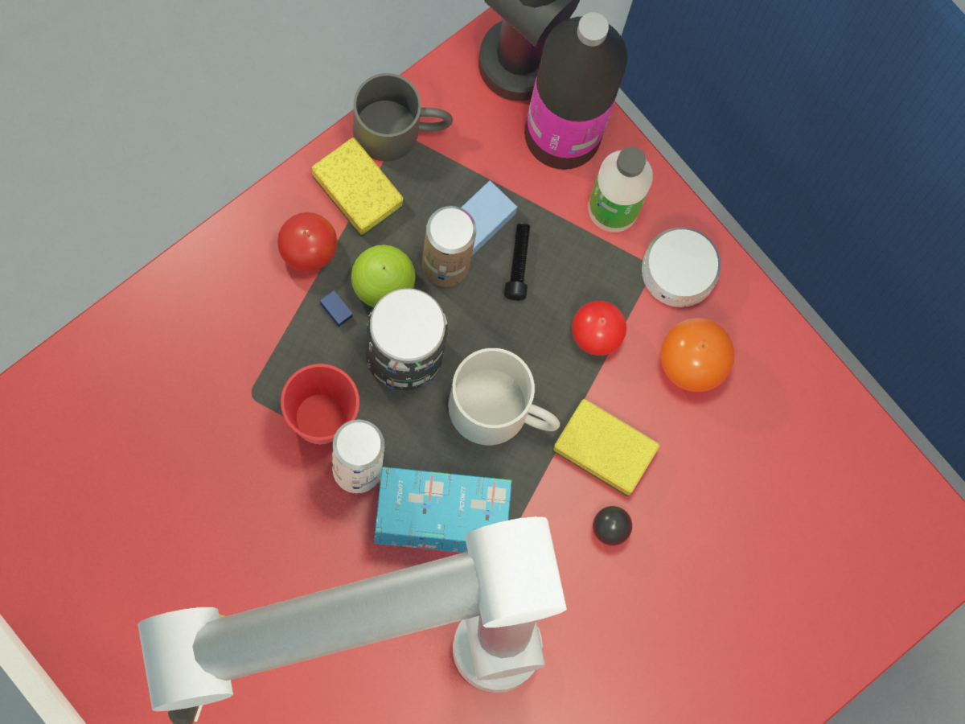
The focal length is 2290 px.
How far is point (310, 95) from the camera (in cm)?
334.1
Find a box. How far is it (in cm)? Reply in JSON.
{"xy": [489, 212], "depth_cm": 254.2}
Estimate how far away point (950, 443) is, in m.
3.21
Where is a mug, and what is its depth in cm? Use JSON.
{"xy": [392, 117], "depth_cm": 258.8}
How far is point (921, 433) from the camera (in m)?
3.27
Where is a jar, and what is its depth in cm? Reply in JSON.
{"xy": [405, 339], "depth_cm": 240.0}
